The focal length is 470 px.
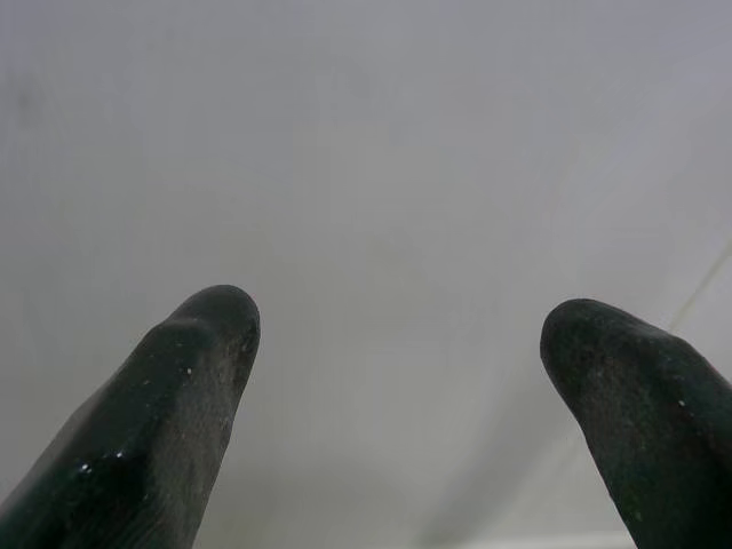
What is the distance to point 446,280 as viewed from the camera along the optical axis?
348 millimetres

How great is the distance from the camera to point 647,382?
0.069 metres

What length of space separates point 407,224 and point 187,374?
25.4 cm

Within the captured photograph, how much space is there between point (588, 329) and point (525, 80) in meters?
0.209

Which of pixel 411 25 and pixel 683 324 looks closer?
pixel 411 25

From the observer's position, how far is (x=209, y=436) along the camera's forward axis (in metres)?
0.075

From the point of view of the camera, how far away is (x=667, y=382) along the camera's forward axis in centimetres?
6.6

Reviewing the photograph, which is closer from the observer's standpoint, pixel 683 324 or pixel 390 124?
pixel 390 124

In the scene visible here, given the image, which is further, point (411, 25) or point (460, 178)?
point (460, 178)

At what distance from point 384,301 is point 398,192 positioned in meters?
0.094

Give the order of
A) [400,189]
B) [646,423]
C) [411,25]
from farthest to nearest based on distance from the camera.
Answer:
[400,189]
[411,25]
[646,423]

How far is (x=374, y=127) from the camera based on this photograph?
26.1 centimetres

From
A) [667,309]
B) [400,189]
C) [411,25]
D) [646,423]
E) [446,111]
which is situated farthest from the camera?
[667,309]

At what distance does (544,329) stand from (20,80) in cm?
25.7

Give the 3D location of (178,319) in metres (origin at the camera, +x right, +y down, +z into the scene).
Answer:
(-0.032, 0.008, 0.079)

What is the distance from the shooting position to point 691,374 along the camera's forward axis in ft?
0.217

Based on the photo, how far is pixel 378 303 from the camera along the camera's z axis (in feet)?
1.158

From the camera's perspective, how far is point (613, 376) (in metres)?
0.077

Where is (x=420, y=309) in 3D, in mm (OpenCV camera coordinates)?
(40, 27, 364)

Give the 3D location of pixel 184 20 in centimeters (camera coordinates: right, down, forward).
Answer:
(-8.4, -11.6, 21.1)

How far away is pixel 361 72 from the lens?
9.42 inches

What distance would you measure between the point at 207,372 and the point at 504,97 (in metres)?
0.242

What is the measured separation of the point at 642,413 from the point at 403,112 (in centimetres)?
21.9
